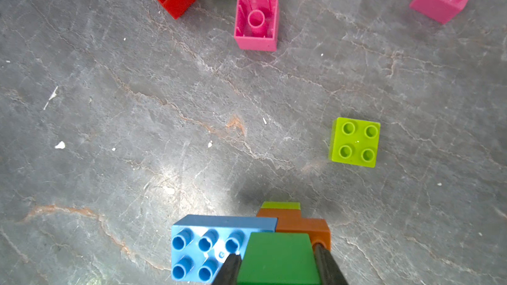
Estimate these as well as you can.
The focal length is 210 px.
Measure the width of the lime square brick near column 354, row 141 from the image. (in centimetres) Number only. 3.4
I need the actual distance from the lime square brick near column 354, row 141 to the orange brick near column 302, row 224, not the on-screen one. (in centimetres) Number only. 6.9
How far is the green lego brick near column 278, row 266 located from the blue oblong brick near column 204, row 247, in centimetres? Number only. 5.7
